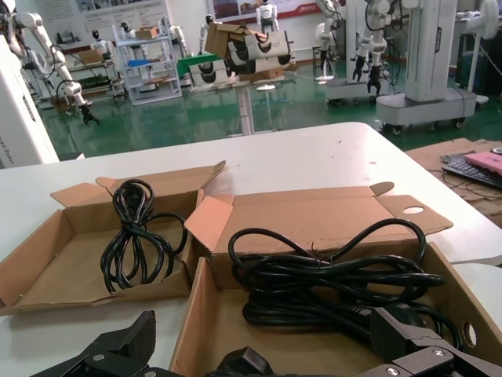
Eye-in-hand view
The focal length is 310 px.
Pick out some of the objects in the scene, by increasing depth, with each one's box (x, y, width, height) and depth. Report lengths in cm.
coiled black cable: [228, 218, 234, 131]; 32.5 cm
open cardboard box: [169, 240, 333, 137]; 32.7 cm
open cardboard box: [186, 182, 267, 103]; 42.8 cm
open cardboard box: [0, 162, 225, 153]; 44.7 cm
coiled black cable: [100, 179, 87, 114]; 46.7 cm
black keyboard: [443, 156, 59, 33]; 129.1 cm
open cardboard box: [205, 23, 62, 36]; 171.4 cm
open cardboard box: [136, 27, 22, 12]; 453.8 cm

